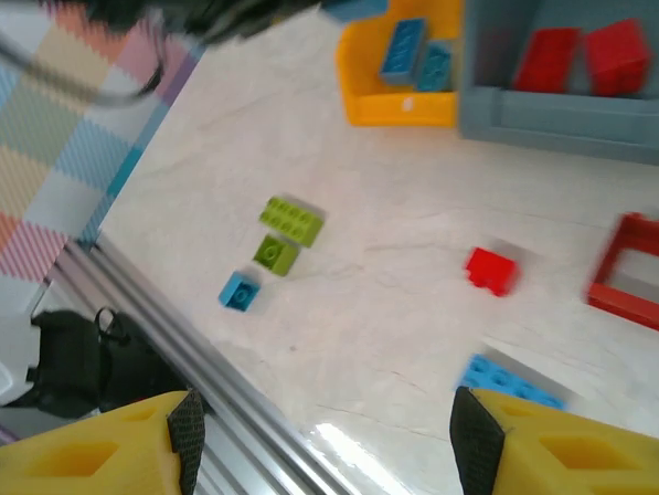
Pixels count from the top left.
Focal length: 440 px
Input: Check which of the spot at <484, 453> and the upturned red brick at <639, 274> is farther from the camera.
Output: The upturned red brick at <639, 274>
Input: Is the camera more than 32 inches away from the tabletop at <369, 203>?
Output: No
Input: I'd like the distance from the camera to the spot at <141, 63>.
Output: Approximately 25.4 inches
Input: Of the spot at <421, 199> and the spot at <116, 341>, which has the smaller depth?
Output: The spot at <421, 199>
Input: Distance between the upturned red brick at <639, 274> and the tabletop at <369, 203> please
Output: Approximately 8.6 inches
